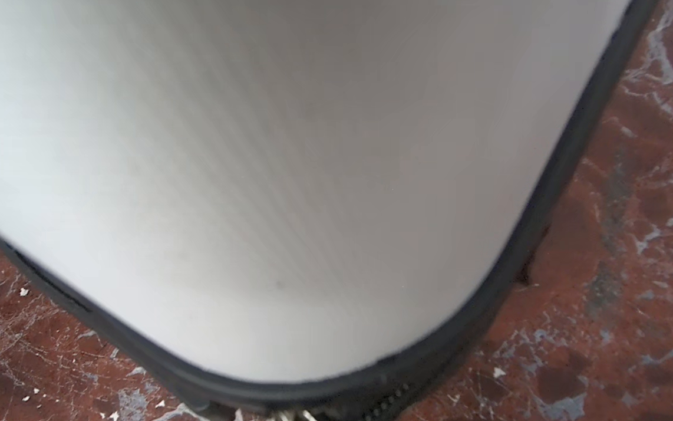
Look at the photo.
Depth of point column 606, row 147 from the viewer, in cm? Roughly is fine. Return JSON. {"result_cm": 23}
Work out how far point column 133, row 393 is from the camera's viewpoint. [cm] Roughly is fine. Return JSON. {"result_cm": 19}
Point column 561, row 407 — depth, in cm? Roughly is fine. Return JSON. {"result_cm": 17}
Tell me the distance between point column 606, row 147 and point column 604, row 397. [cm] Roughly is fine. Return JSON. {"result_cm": 12}
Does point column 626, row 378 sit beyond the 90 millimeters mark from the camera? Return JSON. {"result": true}
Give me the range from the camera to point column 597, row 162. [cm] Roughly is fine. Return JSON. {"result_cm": 23}
